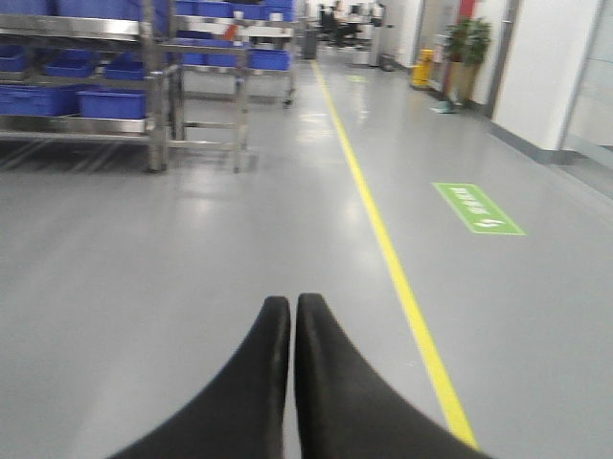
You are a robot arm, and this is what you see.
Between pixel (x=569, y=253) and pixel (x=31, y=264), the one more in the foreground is pixel (x=31, y=264).
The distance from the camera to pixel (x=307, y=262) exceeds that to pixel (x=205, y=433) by 7 feet.
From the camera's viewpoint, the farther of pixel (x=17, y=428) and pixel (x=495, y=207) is pixel (x=495, y=207).
